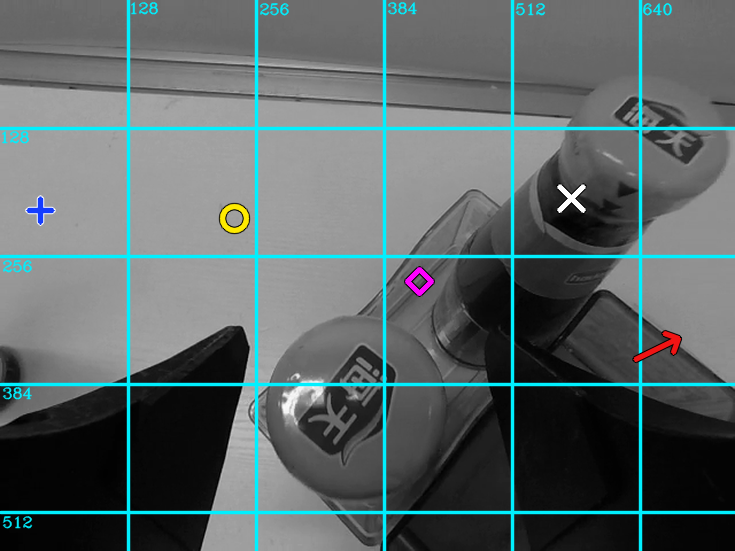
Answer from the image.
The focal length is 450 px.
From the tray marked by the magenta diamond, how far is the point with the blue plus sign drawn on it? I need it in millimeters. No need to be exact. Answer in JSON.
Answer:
{"estimate_mm": 262}
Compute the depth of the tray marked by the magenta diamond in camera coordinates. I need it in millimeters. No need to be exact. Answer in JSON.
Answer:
{"estimate_mm": 268}
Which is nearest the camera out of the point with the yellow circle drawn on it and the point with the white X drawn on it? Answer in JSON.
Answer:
{"estimate": "point with the white X drawn on it"}
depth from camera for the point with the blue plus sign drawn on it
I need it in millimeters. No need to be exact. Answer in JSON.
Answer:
{"estimate_mm": 307}
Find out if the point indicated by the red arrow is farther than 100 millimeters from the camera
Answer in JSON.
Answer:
{"estimate": true}
